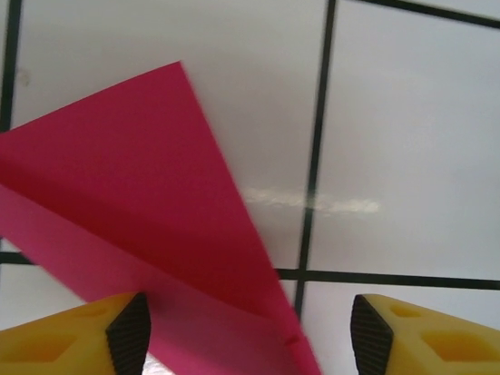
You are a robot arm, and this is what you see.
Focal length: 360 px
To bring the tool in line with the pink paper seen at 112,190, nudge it left.
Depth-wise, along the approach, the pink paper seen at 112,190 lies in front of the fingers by 0.027 m.
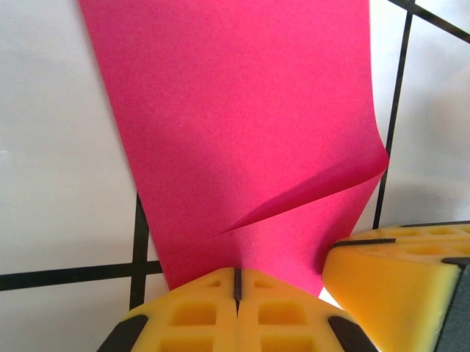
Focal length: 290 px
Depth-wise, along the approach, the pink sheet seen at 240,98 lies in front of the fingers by 0.019 m.
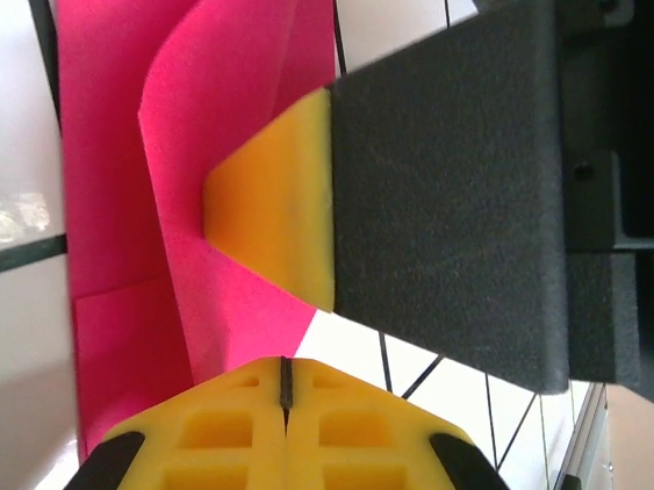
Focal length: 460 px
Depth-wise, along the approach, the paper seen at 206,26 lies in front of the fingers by 0.052 m.
